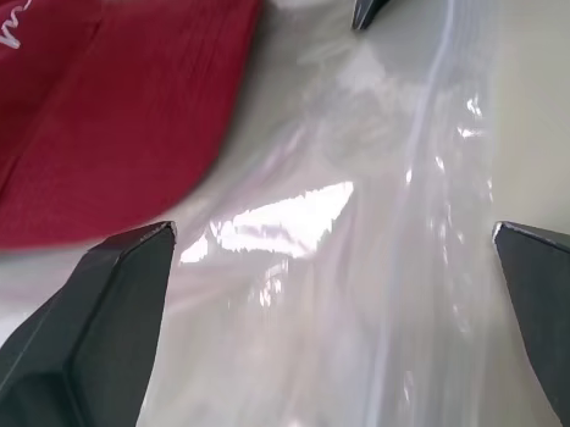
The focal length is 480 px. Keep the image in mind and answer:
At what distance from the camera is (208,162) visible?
0.561ft

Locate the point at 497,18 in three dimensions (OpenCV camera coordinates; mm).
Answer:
(64, -59, 142)

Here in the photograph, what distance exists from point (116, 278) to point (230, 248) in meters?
0.072

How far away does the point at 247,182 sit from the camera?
0.156 meters

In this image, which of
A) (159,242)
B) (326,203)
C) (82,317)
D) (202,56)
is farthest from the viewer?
(202,56)

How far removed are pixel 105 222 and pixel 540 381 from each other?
0.151m

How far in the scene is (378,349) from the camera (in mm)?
107

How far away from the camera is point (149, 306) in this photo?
0.086 meters

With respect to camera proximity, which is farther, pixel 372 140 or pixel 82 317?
pixel 372 140

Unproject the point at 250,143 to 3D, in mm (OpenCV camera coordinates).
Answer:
(-12, -24, 166)

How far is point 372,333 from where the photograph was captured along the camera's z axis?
0.360 feet

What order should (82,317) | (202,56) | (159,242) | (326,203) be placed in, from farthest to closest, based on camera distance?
(202,56)
(326,203)
(159,242)
(82,317)

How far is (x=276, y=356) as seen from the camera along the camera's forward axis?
119mm

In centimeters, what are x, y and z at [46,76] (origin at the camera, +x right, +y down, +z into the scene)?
(-11.1, -6.5, 22.7)

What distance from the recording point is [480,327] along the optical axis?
0.100 metres

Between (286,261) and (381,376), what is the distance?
4.1 cm

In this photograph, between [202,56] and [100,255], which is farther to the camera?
[202,56]

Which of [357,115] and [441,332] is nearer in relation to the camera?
[441,332]

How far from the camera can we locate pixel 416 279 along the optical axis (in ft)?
0.366

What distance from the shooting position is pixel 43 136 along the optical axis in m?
0.213

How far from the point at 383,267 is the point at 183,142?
96 millimetres

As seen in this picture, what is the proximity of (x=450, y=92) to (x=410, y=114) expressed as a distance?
1.3cm

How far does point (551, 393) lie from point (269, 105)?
0.414ft
